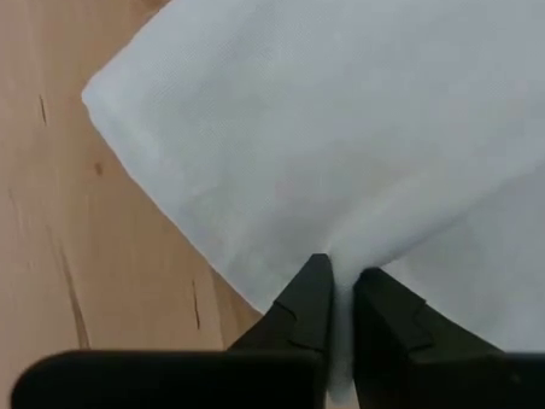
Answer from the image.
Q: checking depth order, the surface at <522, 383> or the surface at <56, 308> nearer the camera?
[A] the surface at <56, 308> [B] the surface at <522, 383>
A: [B]
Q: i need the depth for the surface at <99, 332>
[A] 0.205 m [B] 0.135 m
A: [B]
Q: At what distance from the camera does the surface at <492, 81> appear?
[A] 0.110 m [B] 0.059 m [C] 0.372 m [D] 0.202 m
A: [A]
